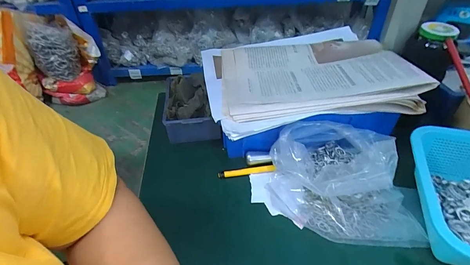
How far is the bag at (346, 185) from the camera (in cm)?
35.7
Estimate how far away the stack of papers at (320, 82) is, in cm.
44.6
